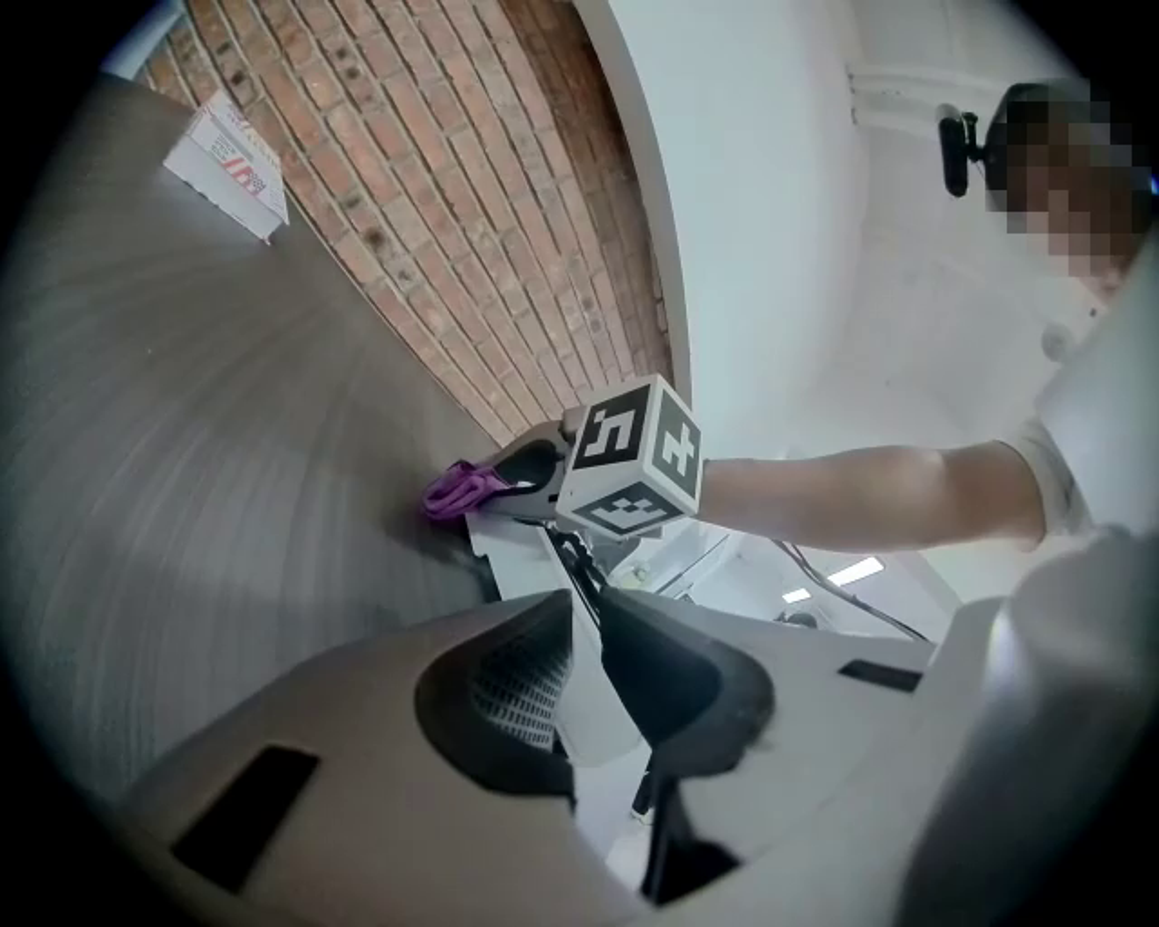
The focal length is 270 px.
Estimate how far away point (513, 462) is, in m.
0.26
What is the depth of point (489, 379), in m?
0.69
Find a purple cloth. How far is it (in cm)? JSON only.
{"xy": [464, 487], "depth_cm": 23.6}
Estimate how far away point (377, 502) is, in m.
0.19
